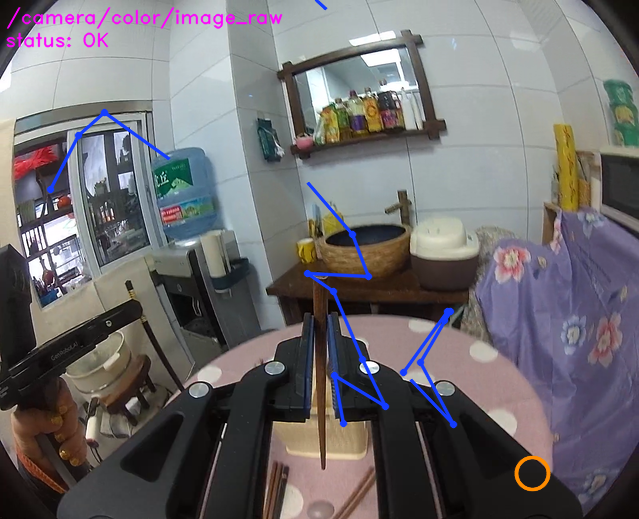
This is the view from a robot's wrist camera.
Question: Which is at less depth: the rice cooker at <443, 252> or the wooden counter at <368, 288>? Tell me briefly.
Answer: The rice cooker, it seems.

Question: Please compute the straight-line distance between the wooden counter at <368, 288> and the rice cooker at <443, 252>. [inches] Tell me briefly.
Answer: About 11.8 inches.

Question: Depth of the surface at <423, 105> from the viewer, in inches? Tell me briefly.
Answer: 34.3 inches, roughly.

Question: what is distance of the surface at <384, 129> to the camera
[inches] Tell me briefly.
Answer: It's 36.5 inches away.

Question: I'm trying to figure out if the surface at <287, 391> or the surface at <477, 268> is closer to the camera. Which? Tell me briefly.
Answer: That's the surface at <287, 391>.

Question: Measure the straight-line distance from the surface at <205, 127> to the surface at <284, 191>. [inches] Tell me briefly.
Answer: Around 20.2 inches, point to point.

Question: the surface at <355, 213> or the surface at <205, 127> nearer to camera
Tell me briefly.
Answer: Going with the surface at <205, 127>.

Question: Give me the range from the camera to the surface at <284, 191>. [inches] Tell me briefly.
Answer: Estimated at 46.1 inches.

